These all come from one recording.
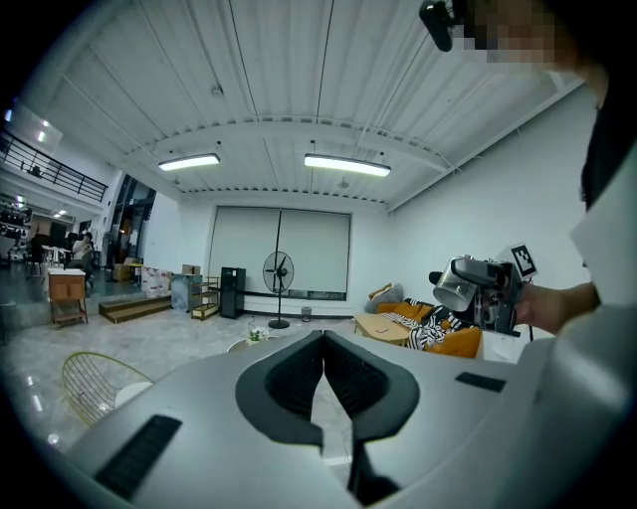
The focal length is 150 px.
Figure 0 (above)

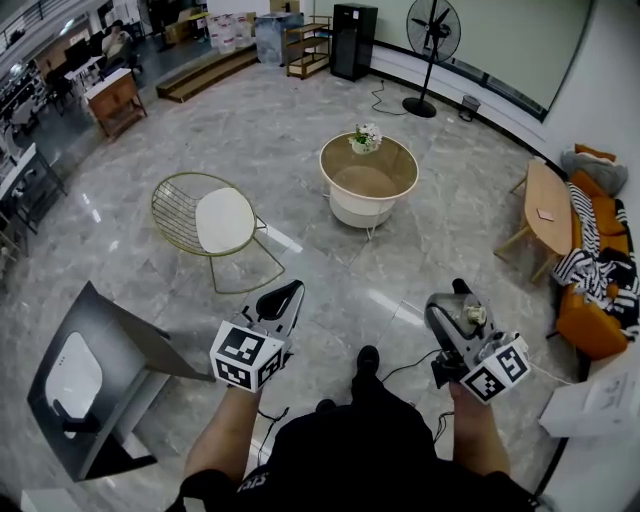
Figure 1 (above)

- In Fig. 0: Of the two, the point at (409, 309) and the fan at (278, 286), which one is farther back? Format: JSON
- {"answer": "fan at (278, 286)"}
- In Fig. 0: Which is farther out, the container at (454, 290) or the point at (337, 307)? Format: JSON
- {"answer": "point at (337, 307)"}
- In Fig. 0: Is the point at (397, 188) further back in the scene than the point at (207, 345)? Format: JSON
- {"answer": true}
